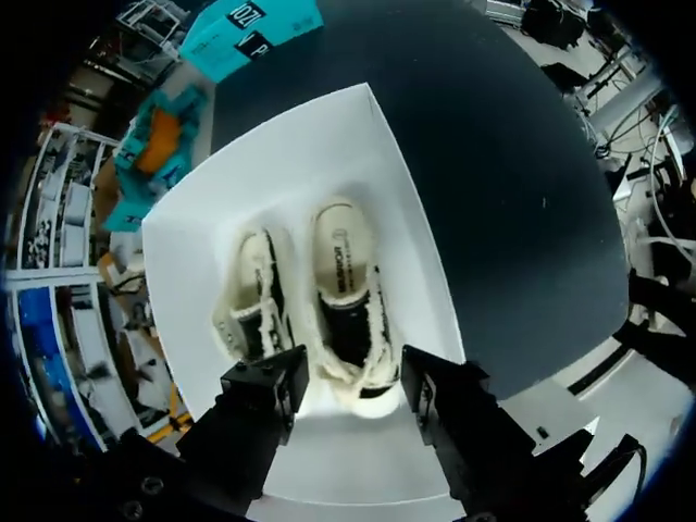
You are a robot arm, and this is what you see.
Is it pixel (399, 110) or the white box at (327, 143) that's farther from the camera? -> pixel (399, 110)
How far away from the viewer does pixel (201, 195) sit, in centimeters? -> 21.9
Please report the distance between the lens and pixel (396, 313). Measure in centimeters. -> 27.1
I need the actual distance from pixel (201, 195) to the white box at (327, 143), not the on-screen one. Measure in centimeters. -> 16.0
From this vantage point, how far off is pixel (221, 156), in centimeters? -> 16.9
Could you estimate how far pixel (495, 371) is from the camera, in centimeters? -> 25.0
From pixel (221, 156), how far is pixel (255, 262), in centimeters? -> 14.0
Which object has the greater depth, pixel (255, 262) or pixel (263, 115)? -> pixel (263, 115)
